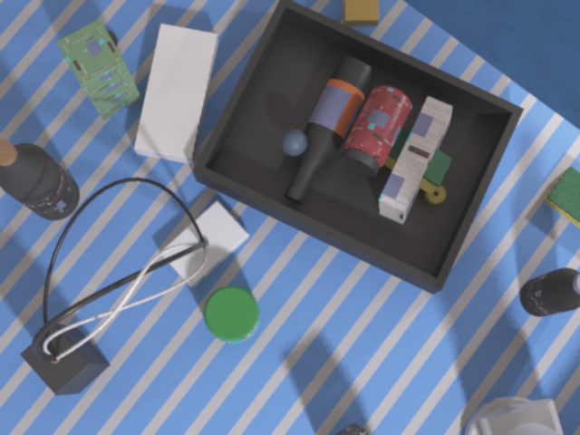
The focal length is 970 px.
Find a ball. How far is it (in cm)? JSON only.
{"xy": [294, 142], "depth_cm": 142.2}
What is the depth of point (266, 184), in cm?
149.0
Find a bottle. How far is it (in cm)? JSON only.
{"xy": [330, 122], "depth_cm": 144.6}
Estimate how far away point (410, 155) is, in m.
1.41
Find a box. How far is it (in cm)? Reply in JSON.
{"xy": [100, 69], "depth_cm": 132.6}
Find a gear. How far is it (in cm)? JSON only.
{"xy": [438, 198], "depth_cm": 147.4}
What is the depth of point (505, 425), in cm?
130.3
